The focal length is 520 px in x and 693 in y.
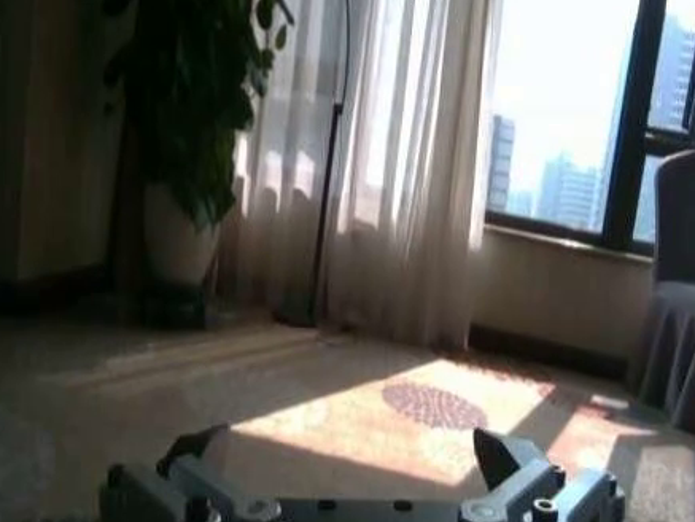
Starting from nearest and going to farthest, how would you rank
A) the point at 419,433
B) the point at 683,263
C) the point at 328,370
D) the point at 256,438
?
the point at 256,438 → the point at 419,433 → the point at 328,370 → the point at 683,263

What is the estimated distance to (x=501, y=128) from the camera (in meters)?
2.78

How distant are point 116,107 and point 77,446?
1263mm

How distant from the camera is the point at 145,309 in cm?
204.8

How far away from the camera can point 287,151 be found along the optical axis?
265.9cm

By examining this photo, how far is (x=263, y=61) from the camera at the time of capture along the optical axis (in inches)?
83.98

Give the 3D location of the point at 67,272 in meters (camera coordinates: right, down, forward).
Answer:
(-1.142, 0.036, 2.055)

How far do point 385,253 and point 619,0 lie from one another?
1.53 m

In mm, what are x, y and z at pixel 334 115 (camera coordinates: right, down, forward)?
(-64, -517, 2460)

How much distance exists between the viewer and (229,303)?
8.412 ft

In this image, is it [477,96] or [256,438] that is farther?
[477,96]

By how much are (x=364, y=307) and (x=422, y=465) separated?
1.30 metres

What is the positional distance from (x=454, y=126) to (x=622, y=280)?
101.9 centimetres

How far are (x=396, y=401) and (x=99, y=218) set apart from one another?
4.693ft

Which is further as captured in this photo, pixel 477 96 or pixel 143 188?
pixel 477 96

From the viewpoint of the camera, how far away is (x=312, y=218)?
2.65m

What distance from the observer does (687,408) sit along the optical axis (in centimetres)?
209.3

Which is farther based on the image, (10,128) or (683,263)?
(683,263)

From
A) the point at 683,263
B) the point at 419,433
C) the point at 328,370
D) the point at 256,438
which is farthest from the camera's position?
the point at 683,263

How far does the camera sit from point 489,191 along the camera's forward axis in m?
2.81

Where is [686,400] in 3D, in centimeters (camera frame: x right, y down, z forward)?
(135.0, 41.7, 210.5)

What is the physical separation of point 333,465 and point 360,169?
5.037 ft

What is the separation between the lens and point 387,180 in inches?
102.08
